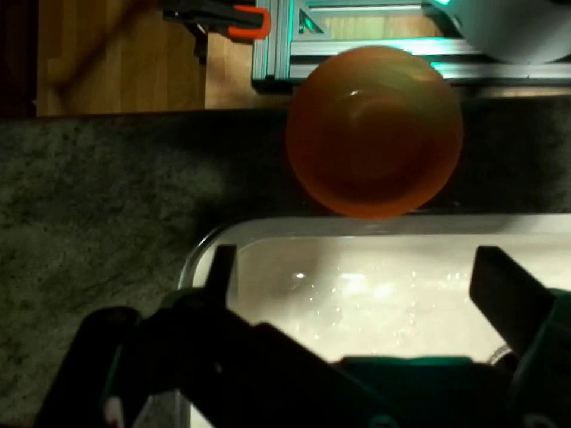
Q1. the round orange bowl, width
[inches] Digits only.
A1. 4.7

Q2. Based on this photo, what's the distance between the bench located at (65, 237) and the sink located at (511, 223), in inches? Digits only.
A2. 14.7

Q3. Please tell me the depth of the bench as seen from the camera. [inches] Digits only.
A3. 15.4

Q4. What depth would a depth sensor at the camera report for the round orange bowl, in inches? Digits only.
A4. 13.5

